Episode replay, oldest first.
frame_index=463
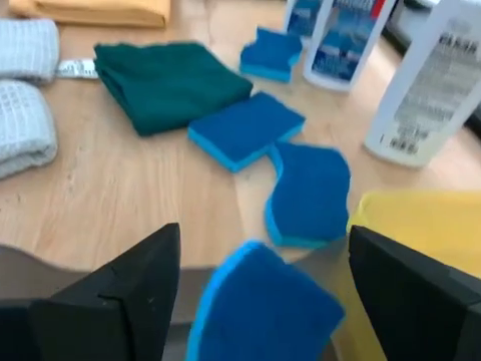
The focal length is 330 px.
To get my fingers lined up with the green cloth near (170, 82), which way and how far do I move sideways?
About 7.7 cm to the left, I think.

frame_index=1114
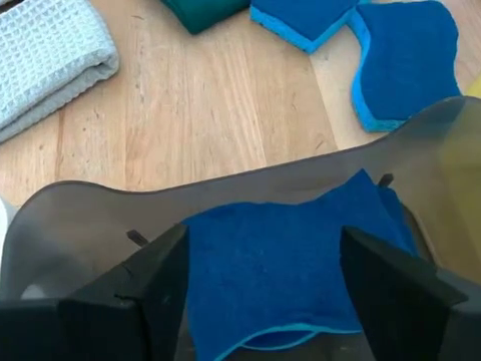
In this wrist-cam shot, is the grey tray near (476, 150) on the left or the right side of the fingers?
Easy: right.

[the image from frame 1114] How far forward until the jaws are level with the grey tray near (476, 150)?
3.8 cm along the approach axis.

